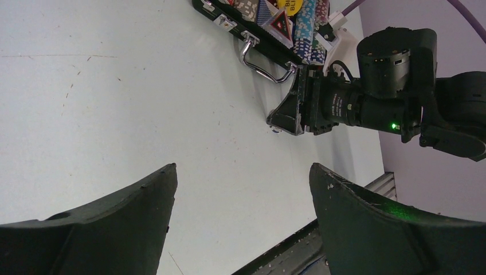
Figure out the distance from the fingertips to the case handle at pixel (252, 40). (in centimeters) Roughly is fine. Return JSON.
Answer: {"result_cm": 28}
